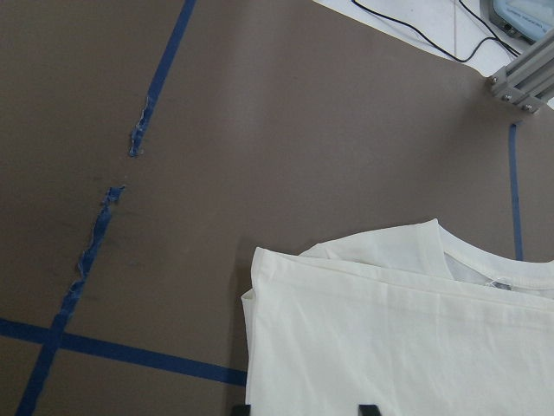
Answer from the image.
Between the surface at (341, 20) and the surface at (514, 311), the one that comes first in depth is the surface at (514, 311).
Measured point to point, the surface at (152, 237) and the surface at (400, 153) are 26.1 cm apart.
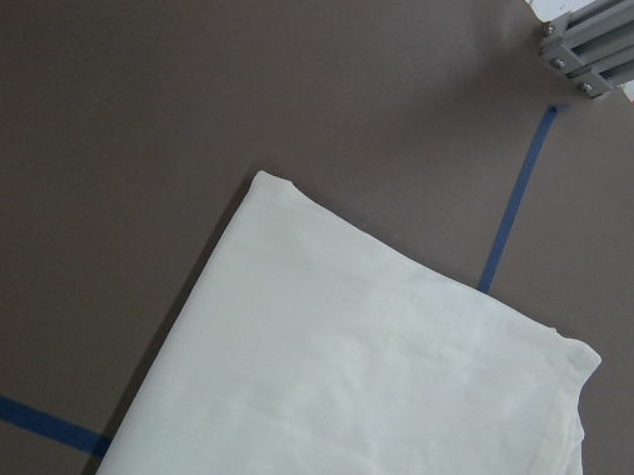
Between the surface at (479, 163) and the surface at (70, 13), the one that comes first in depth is the surface at (70, 13).
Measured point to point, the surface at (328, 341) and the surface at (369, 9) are 22.3 cm apart.
